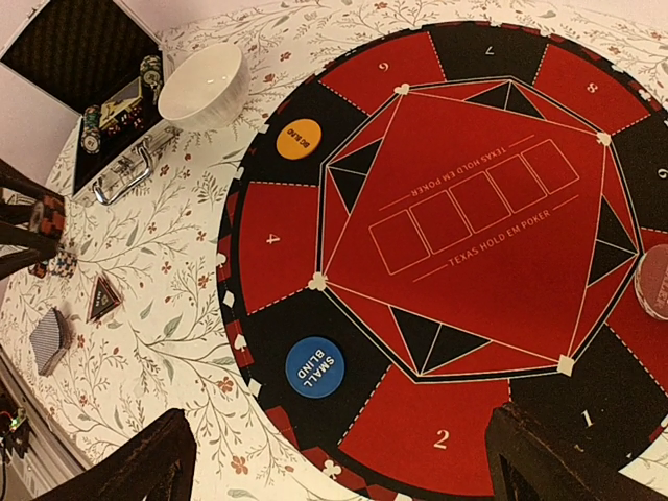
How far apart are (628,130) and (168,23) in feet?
2.490

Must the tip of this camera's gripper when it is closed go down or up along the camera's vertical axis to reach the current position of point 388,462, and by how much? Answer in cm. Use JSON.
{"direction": "down", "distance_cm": 10.5}

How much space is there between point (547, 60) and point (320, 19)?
297mm

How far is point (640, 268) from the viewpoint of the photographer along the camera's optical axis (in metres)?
0.207

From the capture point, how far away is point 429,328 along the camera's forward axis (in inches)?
9.94

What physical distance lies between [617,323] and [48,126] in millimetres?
966

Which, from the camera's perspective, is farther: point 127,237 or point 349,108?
point 127,237

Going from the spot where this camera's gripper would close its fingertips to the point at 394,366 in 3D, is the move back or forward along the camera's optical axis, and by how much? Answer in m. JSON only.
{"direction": "forward", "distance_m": 0.158}

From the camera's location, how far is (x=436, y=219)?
0.910 feet

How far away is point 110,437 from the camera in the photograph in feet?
1.020

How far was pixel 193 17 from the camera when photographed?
535mm

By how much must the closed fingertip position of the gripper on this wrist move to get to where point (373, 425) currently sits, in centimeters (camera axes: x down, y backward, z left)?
(7.8, -14.8, -2.6)

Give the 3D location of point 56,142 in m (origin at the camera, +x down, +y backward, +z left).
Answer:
(-0.235, -0.596, 0.617)

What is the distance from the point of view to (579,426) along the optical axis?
0.192 metres

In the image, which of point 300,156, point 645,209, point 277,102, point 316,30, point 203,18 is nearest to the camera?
point 645,209

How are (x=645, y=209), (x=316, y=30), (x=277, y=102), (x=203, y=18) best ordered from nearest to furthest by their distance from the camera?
(x=645, y=209)
(x=277, y=102)
(x=316, y=30)
(x=203, y=18)

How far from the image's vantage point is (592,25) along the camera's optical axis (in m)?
0.288

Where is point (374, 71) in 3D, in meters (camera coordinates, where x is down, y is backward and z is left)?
(-0.191, -0.351, -0.041)

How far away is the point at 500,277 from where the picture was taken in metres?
0.247

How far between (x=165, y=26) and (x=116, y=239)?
46.4cm

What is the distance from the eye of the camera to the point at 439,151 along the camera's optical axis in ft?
0.971

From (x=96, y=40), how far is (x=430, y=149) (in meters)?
0.535

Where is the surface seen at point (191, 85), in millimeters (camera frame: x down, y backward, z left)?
(-200, -381, 177)

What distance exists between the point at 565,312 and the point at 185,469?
25.4cm

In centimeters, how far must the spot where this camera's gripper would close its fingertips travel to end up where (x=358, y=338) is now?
17.5

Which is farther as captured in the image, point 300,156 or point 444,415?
point 300,156

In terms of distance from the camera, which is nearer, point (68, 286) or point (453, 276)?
point (453, 276)
